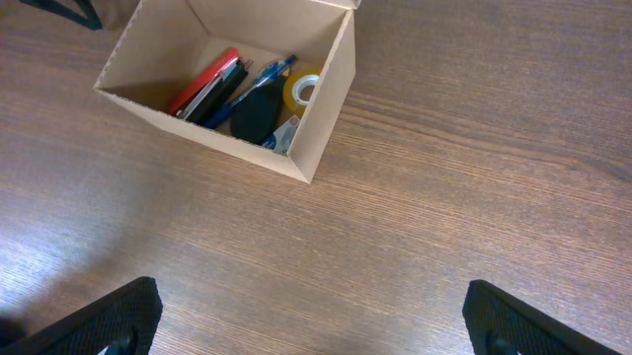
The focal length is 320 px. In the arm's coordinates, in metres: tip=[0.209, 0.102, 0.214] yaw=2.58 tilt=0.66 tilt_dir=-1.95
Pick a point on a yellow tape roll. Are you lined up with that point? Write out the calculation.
Yellow tape roll: at (303, 79)
Spot straight below the gripper: (345, 263)
Error right in the image ~ -0.041 m
Error up in the image ~ 0.189 m
Image right, in the arm's axes = (cos(yaw), sin(yaw)) = (cos(2.58), sin(2.58)) = (-0.846, 0.533)
Image up, in the arm's axes = (-sin(yaw), cos(yaw)) = (-0.533, -0.846)
Move = error right * image right + error up * image up = -0.041 * (-0.846, 0.533) + 0.189 * (-0.533, -0.846) = (-0.066, -0.182) m
Target = tip + move = (0.209, 0.102) + (-0.066, -0.182) = (0.143, -0.080) m
Distance to move = sqrt((-0.066)**2 + (-0.182)**2) = 0.194 m
Lined up (within 0.02 m)? 0.194 >= 0.02, so no
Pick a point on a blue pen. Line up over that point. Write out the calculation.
Blue pen: at (271, 73)
Spot straight below the gripper: (345, 263)
Error right in the image ~ -0.079 m
Error up in the image ~ 0.203 m
Image right, in the arm's axes = (cos(yaw), sin(yaw)) = (cos(2.58), sin(2.58)) = (-0.846, 0.533)
Image up, in the arm's axes = (-sin(yaw), cos(yaw)) = (-0.533, -0.846)
Move = error right * image right + error up * image up = -0.079 * (-0.846, 0.533) + 0.203 * (-0.533, -0.846) = (-0.041, -0.214) m
Target = tip + move = (0.209, 0.102) + (-0.041, -0.214) = (0.168, -0.112) m
Distance to move = sqrt((-0.041)**2 + (-0.214)**2) = 0.218 m
Lined up already (within 0.02 m)? 0.218 >= 0.02, so no
